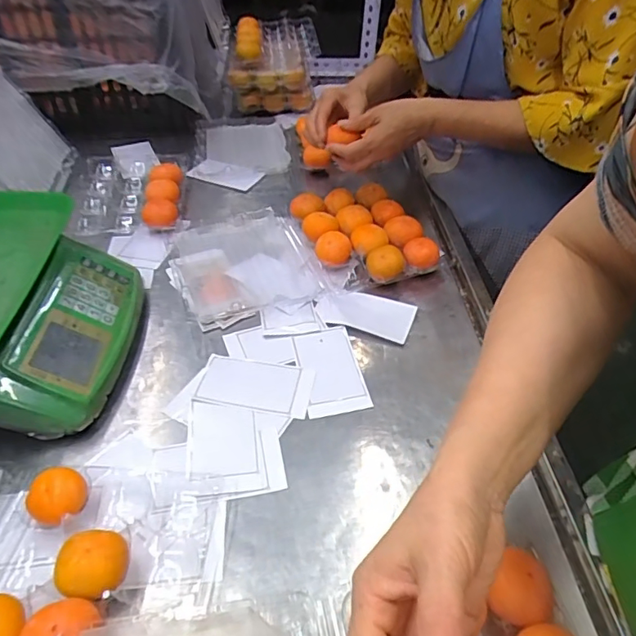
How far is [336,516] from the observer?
0.465 m

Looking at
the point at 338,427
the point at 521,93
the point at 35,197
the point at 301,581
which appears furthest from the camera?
the point at 521,93

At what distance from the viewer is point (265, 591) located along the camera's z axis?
415mm

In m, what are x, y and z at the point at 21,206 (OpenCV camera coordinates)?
(-0.337, -0.127, 0.590)

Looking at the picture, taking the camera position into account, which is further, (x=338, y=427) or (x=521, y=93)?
(x=521, y=93)

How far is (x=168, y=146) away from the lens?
35.01 inches

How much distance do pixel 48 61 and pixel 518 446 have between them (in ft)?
2.713

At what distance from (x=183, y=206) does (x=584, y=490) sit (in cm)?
62.9

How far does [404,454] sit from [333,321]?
0.627 ft

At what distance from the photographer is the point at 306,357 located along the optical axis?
596 mm

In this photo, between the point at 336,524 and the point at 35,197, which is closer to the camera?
the point at 336,524

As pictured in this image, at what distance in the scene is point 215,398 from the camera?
1.802 ft

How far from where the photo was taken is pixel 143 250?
2.339 ft

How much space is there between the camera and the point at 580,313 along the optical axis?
1.131ft

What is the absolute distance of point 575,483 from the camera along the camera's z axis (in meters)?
0.454

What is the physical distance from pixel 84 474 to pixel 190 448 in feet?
0.308

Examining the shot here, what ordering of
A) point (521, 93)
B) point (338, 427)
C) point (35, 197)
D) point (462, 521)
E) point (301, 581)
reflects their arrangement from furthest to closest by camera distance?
point (521, 93) → point (35, 197) → point (338, 427) → point (301, 581) → point (462, 521)

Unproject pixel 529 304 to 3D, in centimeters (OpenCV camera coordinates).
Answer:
(14.2, -0.9, 34.5)

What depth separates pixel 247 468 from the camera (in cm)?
49.3

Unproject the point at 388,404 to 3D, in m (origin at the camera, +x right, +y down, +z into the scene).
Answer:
(0.076, 0.092, 0.554)

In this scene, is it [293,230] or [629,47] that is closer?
[629,47]

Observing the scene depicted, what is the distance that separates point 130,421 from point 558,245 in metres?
0.425

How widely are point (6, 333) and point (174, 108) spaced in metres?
0.551
